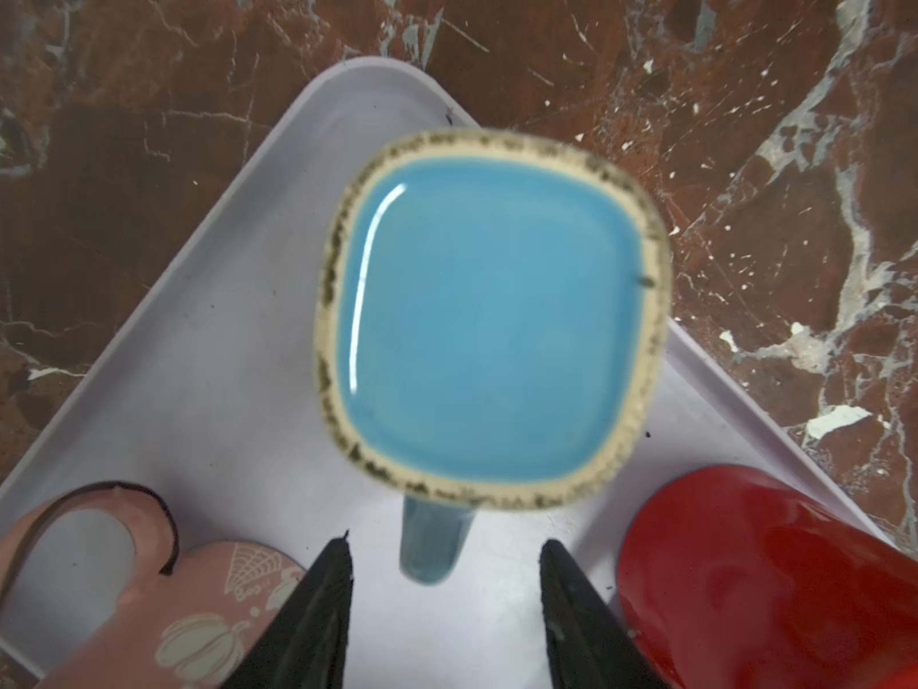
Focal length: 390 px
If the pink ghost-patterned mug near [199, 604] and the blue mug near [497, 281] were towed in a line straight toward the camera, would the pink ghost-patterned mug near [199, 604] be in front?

no

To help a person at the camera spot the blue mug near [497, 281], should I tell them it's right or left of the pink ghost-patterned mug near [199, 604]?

right

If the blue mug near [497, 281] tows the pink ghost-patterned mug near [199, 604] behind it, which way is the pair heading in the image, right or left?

right

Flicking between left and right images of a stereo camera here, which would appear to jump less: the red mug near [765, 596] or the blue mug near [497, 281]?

the red mug

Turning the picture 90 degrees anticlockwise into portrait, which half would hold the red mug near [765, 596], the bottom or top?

top

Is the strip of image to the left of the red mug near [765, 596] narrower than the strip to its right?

no

